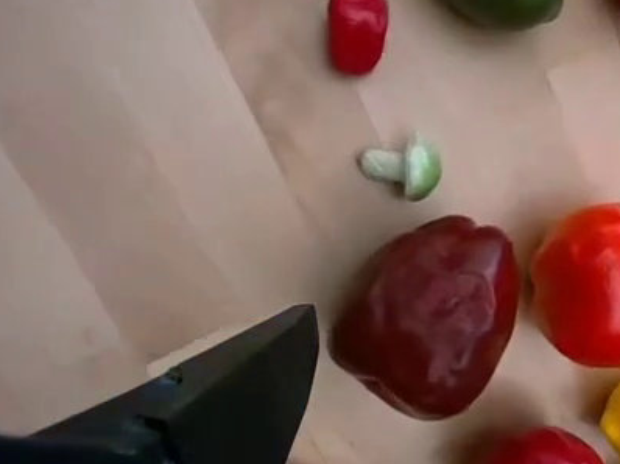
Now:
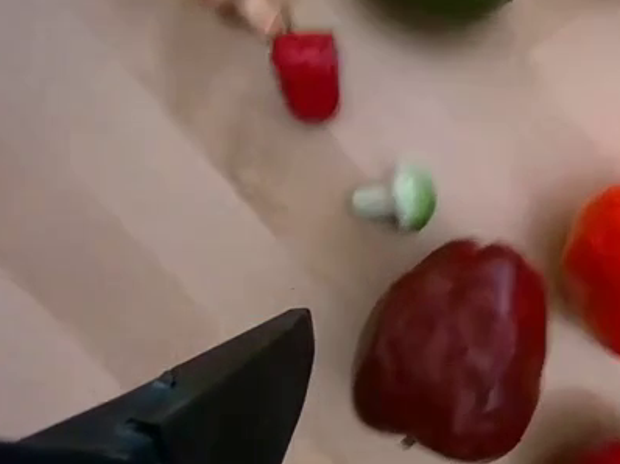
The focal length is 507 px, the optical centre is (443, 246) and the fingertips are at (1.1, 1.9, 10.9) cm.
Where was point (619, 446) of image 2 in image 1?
[542, 433]
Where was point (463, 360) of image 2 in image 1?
[448, 319]
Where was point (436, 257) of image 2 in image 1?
[436, 226]
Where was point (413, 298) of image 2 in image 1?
[412, 255]
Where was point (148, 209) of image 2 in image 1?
[163, 114]
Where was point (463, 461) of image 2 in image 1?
[420, 412]
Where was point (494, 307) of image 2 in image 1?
[481, 281]
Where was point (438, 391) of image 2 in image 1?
[421, 342]
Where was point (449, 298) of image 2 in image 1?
[443, 263]
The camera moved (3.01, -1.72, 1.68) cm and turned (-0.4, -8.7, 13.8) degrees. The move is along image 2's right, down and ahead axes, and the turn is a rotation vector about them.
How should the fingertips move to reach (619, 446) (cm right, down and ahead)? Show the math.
Same point in image 1: (542, 433)
Lens distortion: small
With the camera's turn undone = (542, 433) rotated by (0.4, 8.7, -13.8) degrees = (668, 398)
Parallax in x = 668 − 619 = 49 px
Pixels from centre = 668 − 443 = 225 px
Depth = (focal length × move right − pixels from centre × move ahead) ÷ parallax = (507 × 3.01 − 225 × 1.68) ÷ 49 = (1526.07 − 378) ÷ 49 = 1148.07 ÷ 49 = 23.4 cm
Right of the camera = (x − centre x) × depth ÷ focal length = (619 − 443) × 23.4 ÷ 507 = 8.1 cm
Down from the camera = (y − centre y) × depth ÷ focal length = (446 − 246) × 23.4 ÷ 507 = 9.2 cm
Offset = (right, down, depth) − fingertips = (8.1, 9.2, 23.4) − (1.1, 1.9, 10.9) = (7.0, 7.3, 12.5) cm
Between the fingers? no
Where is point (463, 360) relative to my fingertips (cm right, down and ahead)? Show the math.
Same point in image 1: (448, 319)
Lens distortion: small
With the camera's turn undone = (448, 319) rotated by (0.4, 8.7, -13.8) degrees = (542, 304)
Parallax in x = 542 − 463 = 79 px
Pixels from centre = 542 − 443 = 99 px
Depth = (focal length × move right − pixels from centre × move ahead) ÷ parallax = (507 × 3.01 − 99 × 1.68) ÷ 79 = (1526.07 − 166.32) ÷ 79 = 1359.75 ÷ 79 = 17.2 cm
Right of the camera = (x − centre x) × depth ÷ focal length = (463 − 443) × 17.2 ÷ 507 = 0.7 cm
Down from the camera = (y − centre y) × depth ÷ focal length = (360 − 246) × 17.2 ÷ 507 = 3.9 cm
Offset = (right, down, depth) − fingertips = (0.7, 3.9, 17.2) − (1.1, 1.9, 10.9) = (-0.4, 2.0, 6.3) cm
Between the fingers? no
